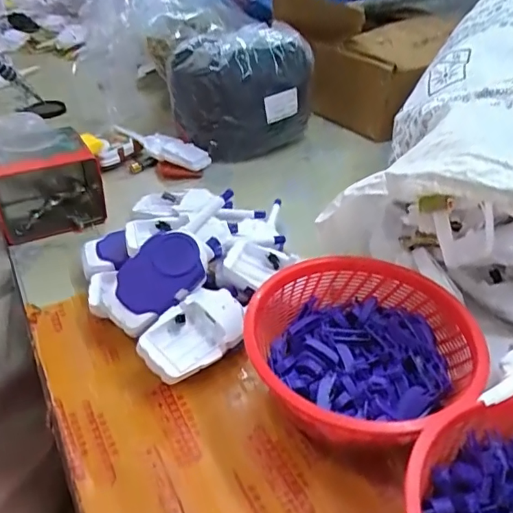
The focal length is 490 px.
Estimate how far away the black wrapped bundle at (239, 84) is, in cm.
79.0
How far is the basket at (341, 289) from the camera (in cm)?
41.0
